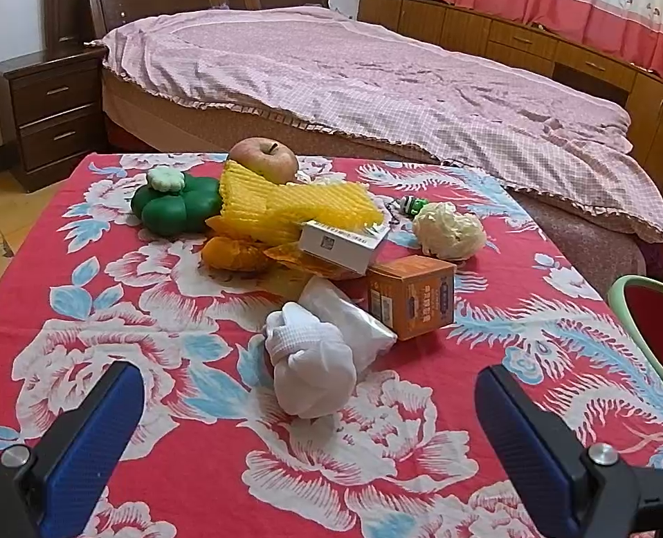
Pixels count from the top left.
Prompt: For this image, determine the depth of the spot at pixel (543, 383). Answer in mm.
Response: It's roughly 282 millimetres from the lens.

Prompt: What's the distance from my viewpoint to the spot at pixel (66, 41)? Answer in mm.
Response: I'd say 1424 millimetres.

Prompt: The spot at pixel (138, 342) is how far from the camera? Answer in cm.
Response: 26.8 centimetres.

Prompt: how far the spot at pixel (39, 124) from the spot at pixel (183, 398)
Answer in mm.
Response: Around 1574 millimetres, point to point.

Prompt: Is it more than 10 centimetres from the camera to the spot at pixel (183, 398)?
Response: yep

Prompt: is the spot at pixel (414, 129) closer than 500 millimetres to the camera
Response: nope

